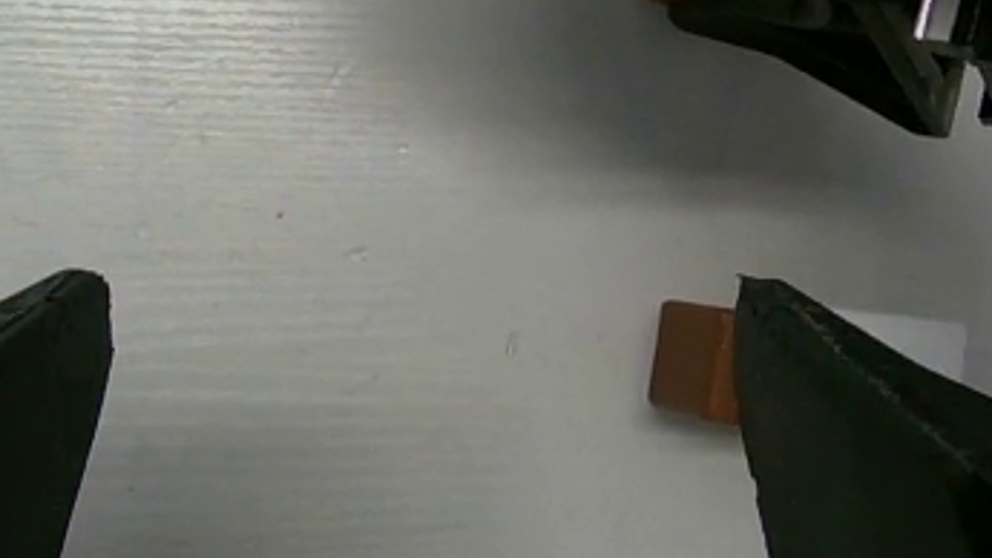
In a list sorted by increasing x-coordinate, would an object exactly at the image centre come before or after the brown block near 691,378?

before

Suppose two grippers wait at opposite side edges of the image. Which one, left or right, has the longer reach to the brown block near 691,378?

left

